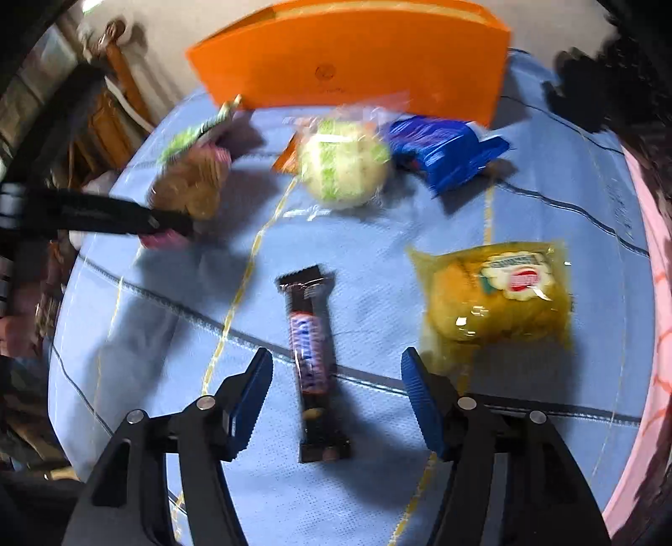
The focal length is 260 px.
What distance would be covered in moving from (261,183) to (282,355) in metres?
0.15

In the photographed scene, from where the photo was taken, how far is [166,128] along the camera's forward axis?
30.6cm

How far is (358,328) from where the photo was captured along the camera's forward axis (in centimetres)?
15.4

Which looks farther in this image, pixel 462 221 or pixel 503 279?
pixel 462 221

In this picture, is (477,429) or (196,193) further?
(196,193)

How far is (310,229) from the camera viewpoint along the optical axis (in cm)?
18.2

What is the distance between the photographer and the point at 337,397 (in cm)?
14.3

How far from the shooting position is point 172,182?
0.512 feet

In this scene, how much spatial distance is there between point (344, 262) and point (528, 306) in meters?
0.12

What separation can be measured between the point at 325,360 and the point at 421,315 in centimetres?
6.4

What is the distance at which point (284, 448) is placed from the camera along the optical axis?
138mm

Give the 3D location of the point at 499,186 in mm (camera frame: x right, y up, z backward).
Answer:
(130, 80, -167)

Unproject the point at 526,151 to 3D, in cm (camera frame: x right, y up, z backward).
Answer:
(18.1, 12.9, -17.3)

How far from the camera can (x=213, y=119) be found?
212 millimetres

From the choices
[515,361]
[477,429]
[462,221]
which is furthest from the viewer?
[462,221]

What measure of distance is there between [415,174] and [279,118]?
170mm

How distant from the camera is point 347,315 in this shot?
15.8cm
